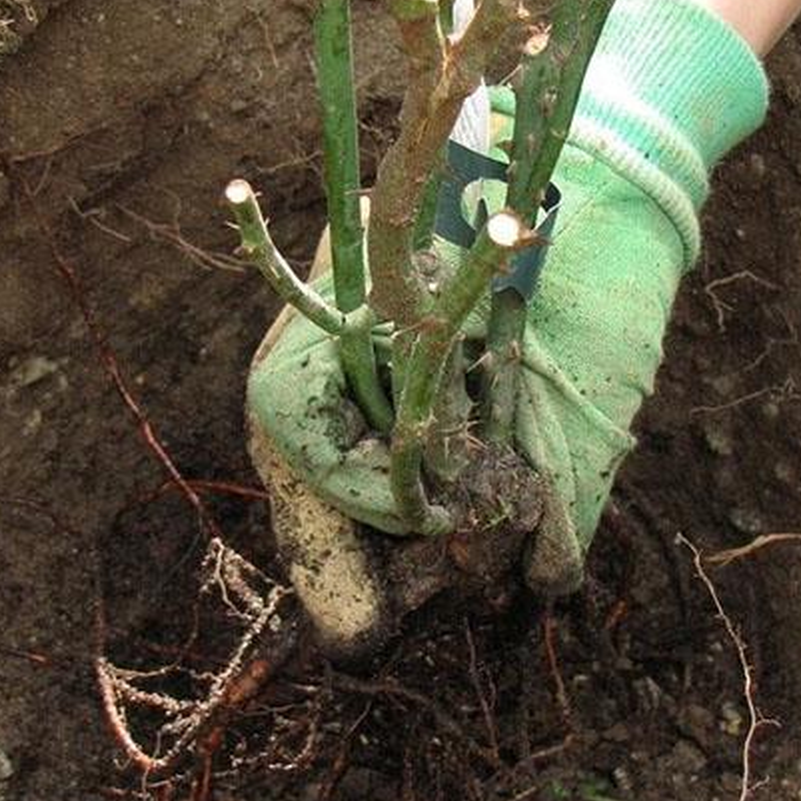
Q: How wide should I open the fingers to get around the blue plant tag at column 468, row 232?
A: around 31 millimeters
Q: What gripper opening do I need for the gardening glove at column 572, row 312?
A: around 94 millimeters
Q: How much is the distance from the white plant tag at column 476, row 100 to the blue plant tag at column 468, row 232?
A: around 37 millimeters
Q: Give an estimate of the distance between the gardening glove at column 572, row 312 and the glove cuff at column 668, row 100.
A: around 68 millimeters
